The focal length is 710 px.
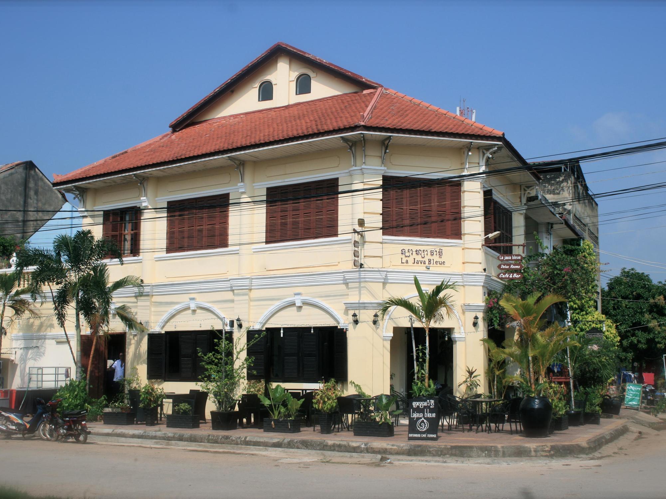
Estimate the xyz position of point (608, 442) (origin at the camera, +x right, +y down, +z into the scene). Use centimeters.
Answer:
(600, 420, 1551)

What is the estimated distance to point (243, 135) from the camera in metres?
19.9

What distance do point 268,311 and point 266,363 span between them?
1.35 metres

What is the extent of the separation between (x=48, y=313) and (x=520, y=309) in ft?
48.2

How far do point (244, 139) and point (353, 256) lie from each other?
15.2 feet

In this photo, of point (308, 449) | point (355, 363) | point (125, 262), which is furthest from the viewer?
point (125, 262)

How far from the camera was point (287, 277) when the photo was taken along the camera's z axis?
18468mm

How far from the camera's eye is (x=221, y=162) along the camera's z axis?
63.7ft

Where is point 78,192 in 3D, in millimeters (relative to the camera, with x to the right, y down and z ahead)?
(-7889, -1758, 22139)

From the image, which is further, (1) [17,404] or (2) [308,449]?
(1) [17,404]

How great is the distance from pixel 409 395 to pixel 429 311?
4.24 metres

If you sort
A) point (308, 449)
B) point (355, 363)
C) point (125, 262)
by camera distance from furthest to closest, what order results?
point (125, 262)
point (355, 363)
point (308, 449)

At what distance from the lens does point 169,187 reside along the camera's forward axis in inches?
816

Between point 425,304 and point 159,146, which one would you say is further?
point 159,146

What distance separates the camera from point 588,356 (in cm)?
1831

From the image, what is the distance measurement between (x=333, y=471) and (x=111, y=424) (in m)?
8.44

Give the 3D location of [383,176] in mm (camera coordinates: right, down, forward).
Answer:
(1272, -1825, 17922)

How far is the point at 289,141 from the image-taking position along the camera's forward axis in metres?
17.8

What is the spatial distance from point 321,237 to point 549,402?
707cm

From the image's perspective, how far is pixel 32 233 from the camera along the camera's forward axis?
36.1 metres

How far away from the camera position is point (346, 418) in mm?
16047

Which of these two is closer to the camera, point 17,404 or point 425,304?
point 425,304

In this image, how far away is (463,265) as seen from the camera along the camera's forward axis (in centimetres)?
1805
